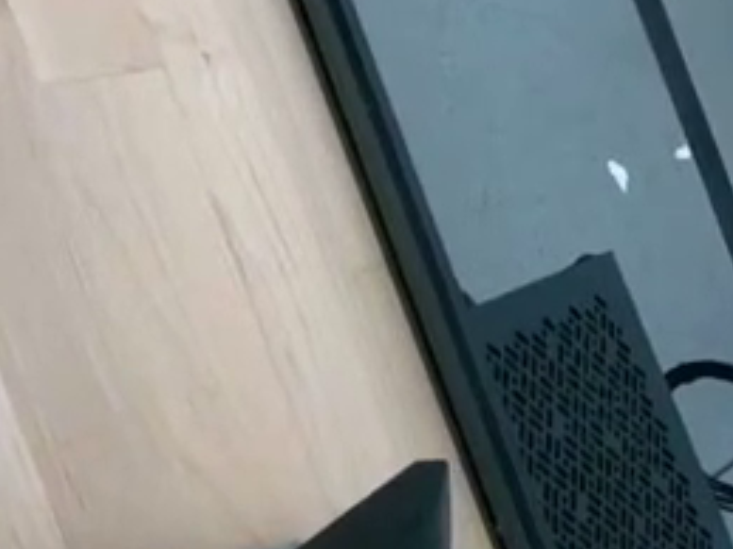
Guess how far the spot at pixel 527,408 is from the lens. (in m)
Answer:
0.750
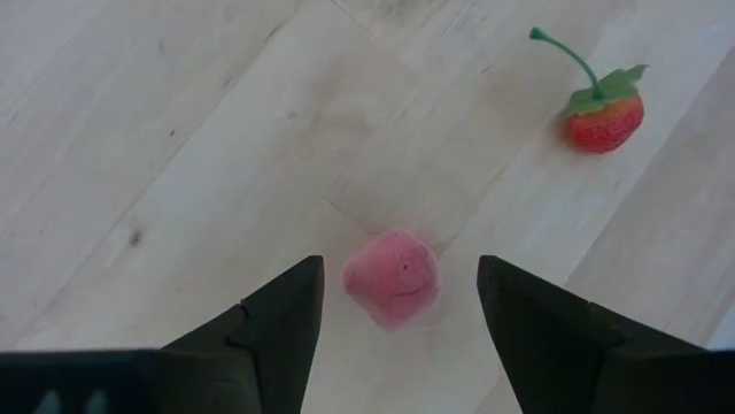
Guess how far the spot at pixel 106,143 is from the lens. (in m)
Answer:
0.120
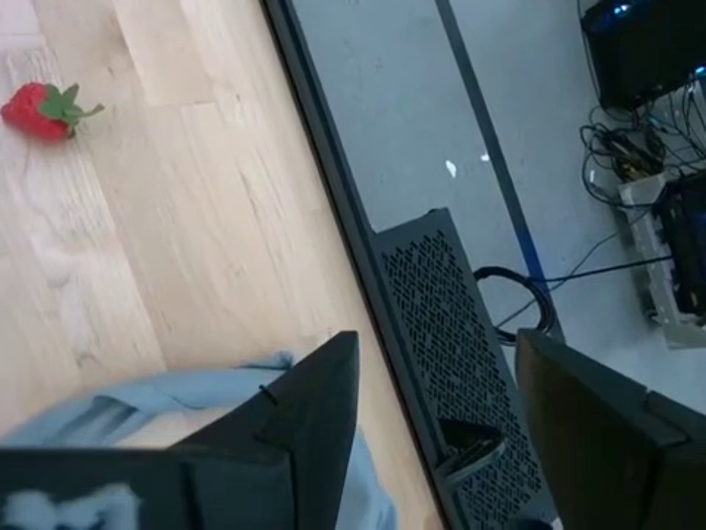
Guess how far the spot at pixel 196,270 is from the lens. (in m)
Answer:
0.352
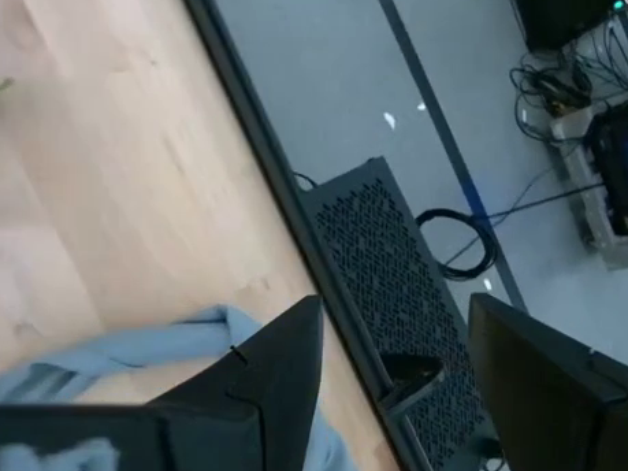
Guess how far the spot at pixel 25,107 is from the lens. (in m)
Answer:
0.326
